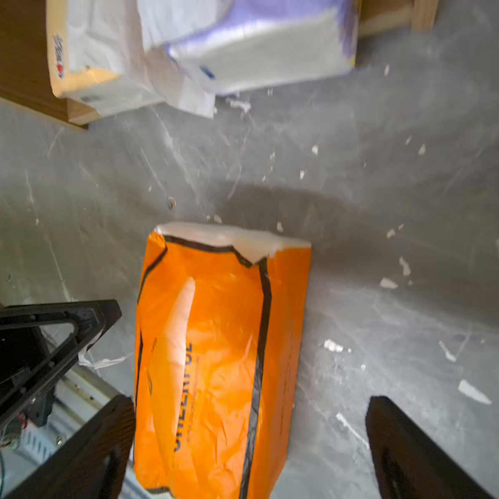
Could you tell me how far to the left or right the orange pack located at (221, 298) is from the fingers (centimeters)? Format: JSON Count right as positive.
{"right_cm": -1.2}
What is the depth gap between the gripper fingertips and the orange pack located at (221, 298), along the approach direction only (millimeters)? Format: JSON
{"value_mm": 49}
